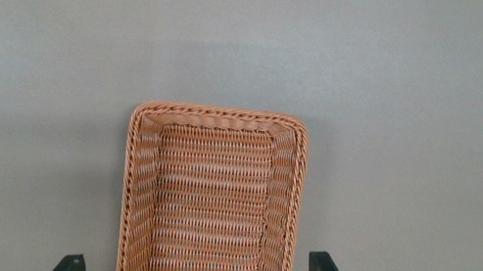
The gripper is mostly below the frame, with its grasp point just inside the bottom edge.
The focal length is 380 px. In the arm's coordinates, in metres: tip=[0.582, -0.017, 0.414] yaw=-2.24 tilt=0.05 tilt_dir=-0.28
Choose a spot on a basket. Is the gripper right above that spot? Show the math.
Basket: pixel (215, 174)
Where the gripper would land: (218, 144)
Offset right in the image ≈ -0.006 m
Offset up in the image ≈ -0.046 m
Image right, in the arm's axes = (cos(yaw), sin(yaw)) = (cos(-2.24), sin(-2.24)) = (-0.620, -0.784)
Image up, in the arm's axes = (-sin(yaw), cos(yaw)) = (0.784, -0.620)
Move = offset right × image right + offset up × image up = -0.006 × (-0.620, -0.784) + (-0.046) × (0.784, -0.620) = (-0.032, 0.033) m
Target = tip + move = (0.582, -0.017) + (-0.032, 0.033) = (0.550, 0.016) m
Distance to move = √((-0.032)² + 0.033²) = 0.046 m
Lined up (within 0.02 m)? 0.046 ≥ 0.02, so no
